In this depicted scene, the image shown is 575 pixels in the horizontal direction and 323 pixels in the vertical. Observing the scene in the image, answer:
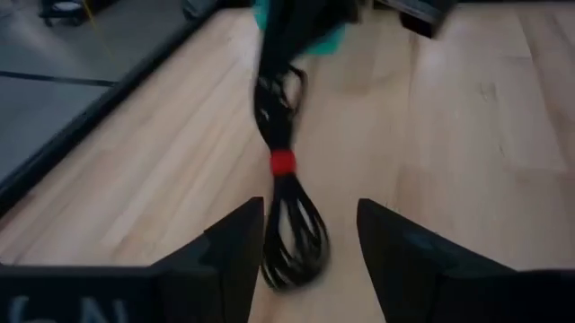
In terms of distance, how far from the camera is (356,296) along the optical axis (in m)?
0.208

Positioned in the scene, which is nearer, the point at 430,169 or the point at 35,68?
the point at 430,169

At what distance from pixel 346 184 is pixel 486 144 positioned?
144mm

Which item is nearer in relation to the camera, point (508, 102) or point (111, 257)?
point (111, 257)

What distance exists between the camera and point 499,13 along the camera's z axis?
0.445 m

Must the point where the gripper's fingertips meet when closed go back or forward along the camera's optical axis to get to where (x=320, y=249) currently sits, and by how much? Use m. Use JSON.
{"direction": "forward", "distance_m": 0.119}

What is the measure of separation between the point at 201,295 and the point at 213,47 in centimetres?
52.6

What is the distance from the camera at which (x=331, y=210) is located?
25.7cm

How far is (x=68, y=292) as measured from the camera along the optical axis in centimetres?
3.3

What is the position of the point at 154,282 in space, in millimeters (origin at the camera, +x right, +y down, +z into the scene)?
(-16, 14, 34)

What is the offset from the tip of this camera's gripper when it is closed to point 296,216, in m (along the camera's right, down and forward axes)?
(-0.005, 0.022, 0.117)

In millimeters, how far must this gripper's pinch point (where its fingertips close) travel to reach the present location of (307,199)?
125

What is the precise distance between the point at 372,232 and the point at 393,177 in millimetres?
194

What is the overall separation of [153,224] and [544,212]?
33.6cm

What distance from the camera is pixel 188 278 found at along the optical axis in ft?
0.156

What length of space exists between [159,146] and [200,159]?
0.064m

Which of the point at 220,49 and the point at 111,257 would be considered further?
the point at 220,49

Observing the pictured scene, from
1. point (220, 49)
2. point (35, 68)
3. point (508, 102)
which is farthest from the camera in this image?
point (35, 68)

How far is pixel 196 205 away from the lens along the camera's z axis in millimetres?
281

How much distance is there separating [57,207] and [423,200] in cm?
36.5

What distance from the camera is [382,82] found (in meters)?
0.370

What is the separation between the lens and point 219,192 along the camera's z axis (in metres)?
0.288

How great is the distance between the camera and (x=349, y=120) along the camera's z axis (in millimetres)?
331

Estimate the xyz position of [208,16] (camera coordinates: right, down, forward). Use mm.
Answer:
(-166, -304, 596)

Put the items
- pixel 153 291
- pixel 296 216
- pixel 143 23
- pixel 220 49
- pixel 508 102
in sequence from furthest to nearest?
pixel 143 23, pixel 220 49, pixel 508 102, pixel 296 216, pixel 153 291

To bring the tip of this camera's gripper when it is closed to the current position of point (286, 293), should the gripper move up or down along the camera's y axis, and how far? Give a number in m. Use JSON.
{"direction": "down", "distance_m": 0.078}

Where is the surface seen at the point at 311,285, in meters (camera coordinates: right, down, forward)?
(0.016, 0.091, 0.217)
